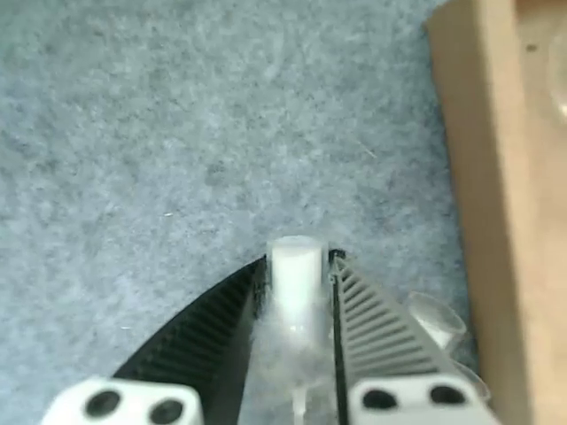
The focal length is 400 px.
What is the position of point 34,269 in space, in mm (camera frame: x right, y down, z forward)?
(-83, 19, 135)

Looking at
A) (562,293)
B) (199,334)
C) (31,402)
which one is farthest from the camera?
(31,402)

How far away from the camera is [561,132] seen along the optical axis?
0.345 feet

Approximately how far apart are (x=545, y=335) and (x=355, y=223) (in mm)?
55

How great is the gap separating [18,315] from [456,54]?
0.158 m

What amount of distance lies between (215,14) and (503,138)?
0.077 meters

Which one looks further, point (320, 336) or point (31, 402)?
point (31, 402)

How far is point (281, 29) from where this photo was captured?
10.5 centimetres

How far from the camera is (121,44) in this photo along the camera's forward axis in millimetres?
110

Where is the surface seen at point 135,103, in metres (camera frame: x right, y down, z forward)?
(-0.042, -0.031, 0.115)

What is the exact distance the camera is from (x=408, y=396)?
0.242 ft

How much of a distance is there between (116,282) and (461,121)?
0.371 ft

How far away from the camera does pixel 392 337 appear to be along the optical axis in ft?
0.303

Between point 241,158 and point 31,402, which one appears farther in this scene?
point 31,402

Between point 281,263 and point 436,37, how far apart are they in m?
0.071

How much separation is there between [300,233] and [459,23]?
68mm

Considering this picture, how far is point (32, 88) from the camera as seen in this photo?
0.116 metres

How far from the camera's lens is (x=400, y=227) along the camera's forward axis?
11.9cm

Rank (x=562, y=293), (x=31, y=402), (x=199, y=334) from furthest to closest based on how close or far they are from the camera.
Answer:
(x=31, y=402), (x=562, y=293), (x=199, y=334)

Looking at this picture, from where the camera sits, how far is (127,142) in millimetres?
118

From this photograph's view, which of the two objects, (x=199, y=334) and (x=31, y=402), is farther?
(x=31, y=402)

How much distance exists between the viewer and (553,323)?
4.79 inches

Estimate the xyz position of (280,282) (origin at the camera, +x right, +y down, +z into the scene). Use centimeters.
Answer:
(-0.1, 2.1, 11.9)
